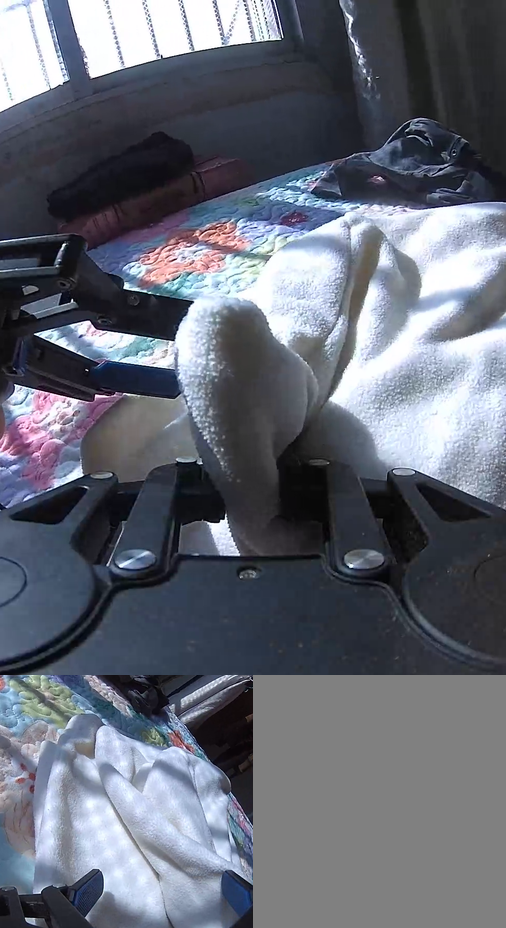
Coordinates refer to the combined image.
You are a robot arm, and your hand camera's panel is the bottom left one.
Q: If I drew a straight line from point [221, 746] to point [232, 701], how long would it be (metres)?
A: roughly 0.235 metres
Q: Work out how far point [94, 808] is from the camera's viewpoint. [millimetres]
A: roughly 218 millimetres
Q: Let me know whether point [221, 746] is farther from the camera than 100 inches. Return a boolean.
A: false
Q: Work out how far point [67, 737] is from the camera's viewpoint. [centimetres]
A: roughly 24.8 centimetres
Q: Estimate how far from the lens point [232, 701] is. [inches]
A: roughly 35.8 inches
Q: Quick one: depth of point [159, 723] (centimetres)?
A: roughly 61.3 centimetres
